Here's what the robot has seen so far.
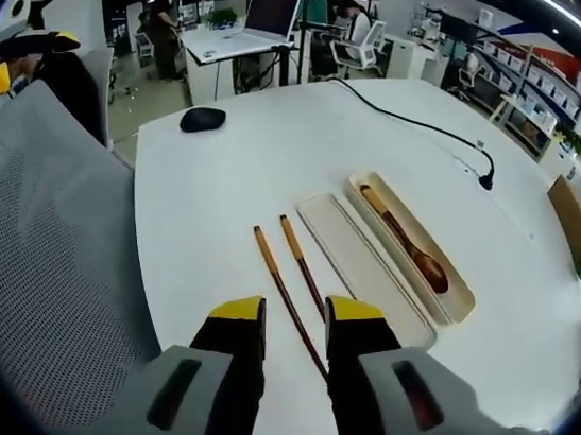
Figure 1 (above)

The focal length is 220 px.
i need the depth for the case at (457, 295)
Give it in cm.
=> 20 centimeters.
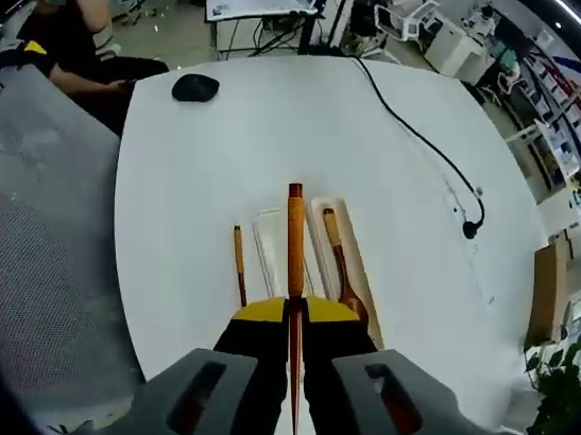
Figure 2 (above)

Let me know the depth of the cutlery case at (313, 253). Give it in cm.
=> 30 centimeters.
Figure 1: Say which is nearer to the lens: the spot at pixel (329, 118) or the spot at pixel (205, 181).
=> The spot at pixel (205, 181).
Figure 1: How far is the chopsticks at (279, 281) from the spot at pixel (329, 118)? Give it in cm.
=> 38 centimeters.
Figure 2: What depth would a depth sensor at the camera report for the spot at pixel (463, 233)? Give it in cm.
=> 35 centimeters.
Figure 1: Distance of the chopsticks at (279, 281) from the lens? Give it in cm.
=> 24 centimeters.
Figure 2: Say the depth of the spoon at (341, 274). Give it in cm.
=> 28 centimeters.
